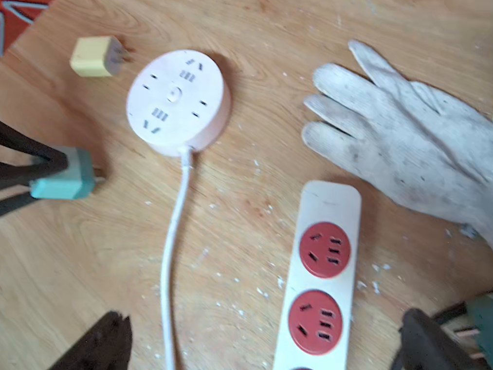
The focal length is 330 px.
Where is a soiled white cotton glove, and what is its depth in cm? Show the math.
Pixel: (422, 150)
Edge pixels: (404, 206), (466, 102)
Size in pixels = √((466 - 404)² + (206 - 102)²) = 121 px
True size ≈ 10.0 cm
Distance = focal length × true size / size in pixels = 330 × 10.0 / 121 = 27.3 cm
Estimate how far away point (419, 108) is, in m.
0.285
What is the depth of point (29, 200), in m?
0.294
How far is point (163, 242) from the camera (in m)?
0.296
